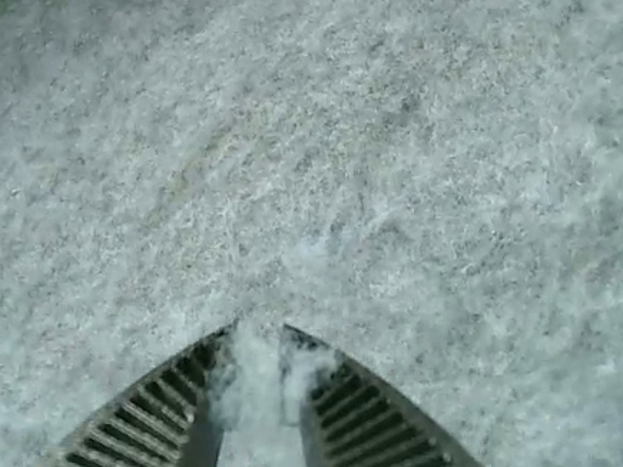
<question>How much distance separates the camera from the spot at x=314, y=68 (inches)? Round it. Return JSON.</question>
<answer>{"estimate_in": 9}</answer>
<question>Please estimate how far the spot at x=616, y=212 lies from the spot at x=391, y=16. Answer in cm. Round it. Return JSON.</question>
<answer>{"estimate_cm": 9}</answer>
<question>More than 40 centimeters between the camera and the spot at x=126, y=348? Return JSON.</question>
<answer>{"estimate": false}</answer>
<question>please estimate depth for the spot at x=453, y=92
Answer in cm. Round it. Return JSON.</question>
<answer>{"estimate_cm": 20}</answer>
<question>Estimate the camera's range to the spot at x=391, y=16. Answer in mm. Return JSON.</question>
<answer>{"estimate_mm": 215}</answer>
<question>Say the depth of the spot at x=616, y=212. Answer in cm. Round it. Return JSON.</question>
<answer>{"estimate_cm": 17}</answer>
